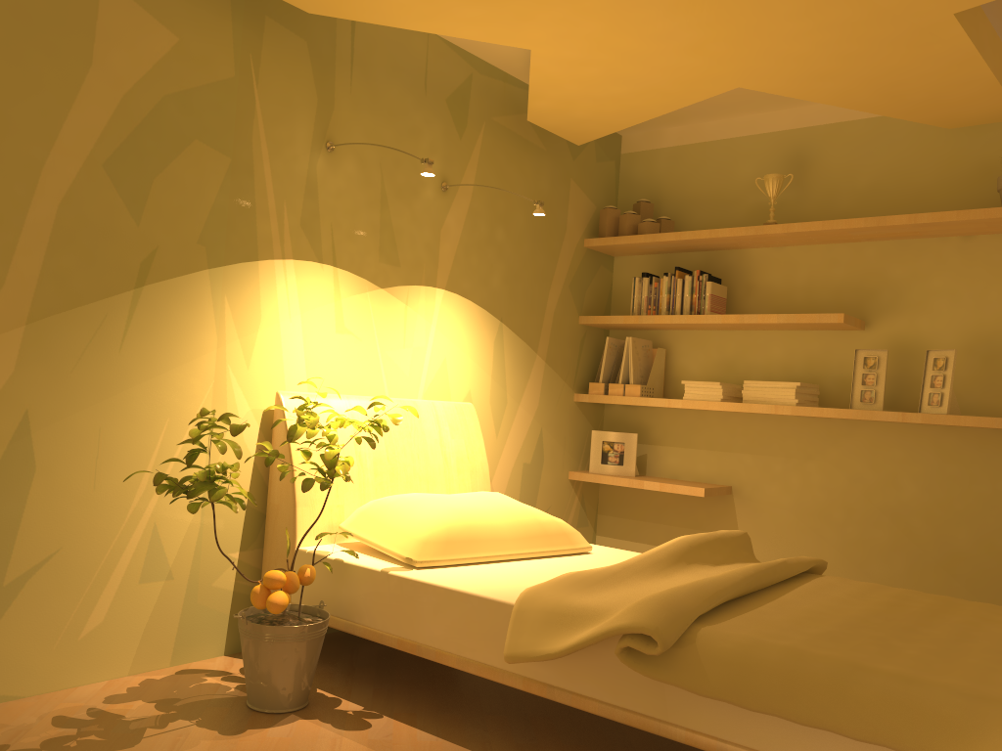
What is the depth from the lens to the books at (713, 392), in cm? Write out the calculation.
Edges: (684, 392), (742, 393)
Actual size across the line of sight: about 27.4 cm
Size in pixels = sqrt((742 - 684)^2 + (393 - 392)^2) = 58 px
Focal length: about 870 px
Depth = focal length * actual size / size in pixels = 870 * 27.4 / 58 = 411.0 cm
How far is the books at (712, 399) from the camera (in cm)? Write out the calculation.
Edges: (683, 397), (742, 400)
Actual size across the line of sight: about 28.1 cm
Size in pixels = sqrt((742 - 683)^2 + (400 - 397)^2) = 59 px
Depth = focal length * actual size / size in pixels = 870 * 28.1 / 59 = 414.4 cm
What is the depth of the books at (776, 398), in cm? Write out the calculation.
Edges: (743, 400), (819, 398)
Actual size across the line of sight: about 34.5 cm
Size in pixels = sqrt((819 - 743)^2 + (400 - 398)^2) = 76 px
Depth = focal length * actual size / size in pixels = 870 * 34.5 / 76 = 394.9 cm
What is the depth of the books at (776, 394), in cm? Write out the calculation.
Edges: (742, 393), (819, 394)
Actual size across the line of sight: about 35.0 cm
Size in pixels = sqrt((819 - 742)^2 + (394 - 393)^2) = 77 px
Depth = focal length * actual size / size in pixels = 870 * 35.0 / 77 = 395.5 cm
